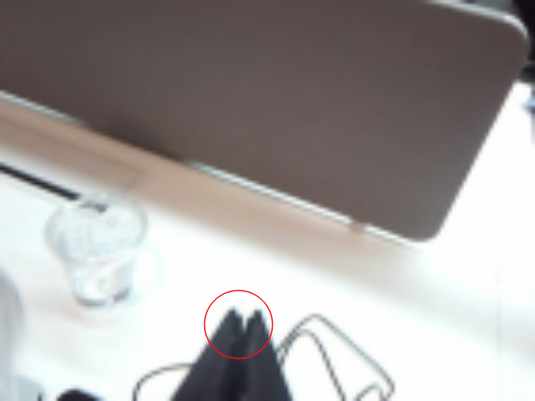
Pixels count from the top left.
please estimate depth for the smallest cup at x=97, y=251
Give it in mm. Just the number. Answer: 464
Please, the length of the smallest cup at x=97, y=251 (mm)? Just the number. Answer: 119
